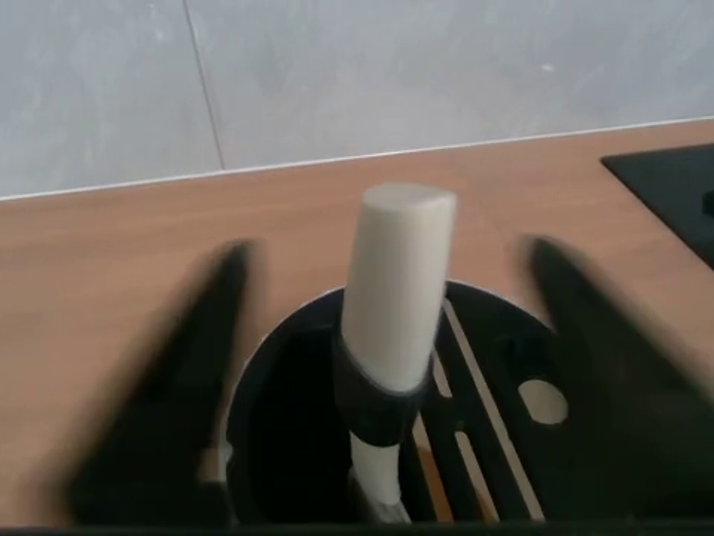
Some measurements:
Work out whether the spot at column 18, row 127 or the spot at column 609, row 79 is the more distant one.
the spot at column 609, row 79
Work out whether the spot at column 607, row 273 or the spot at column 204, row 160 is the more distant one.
the spot at column 204, row 160
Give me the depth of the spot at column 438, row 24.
~56.9 centimeters
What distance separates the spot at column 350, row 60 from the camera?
~57.4 centimeters
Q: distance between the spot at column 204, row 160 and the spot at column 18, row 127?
~19.7 centimeters
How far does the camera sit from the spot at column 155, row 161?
~59.5 centimeters
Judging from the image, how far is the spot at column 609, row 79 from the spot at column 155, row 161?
~61.1 centimeters
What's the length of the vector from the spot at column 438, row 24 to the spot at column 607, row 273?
~33.9 centimeters
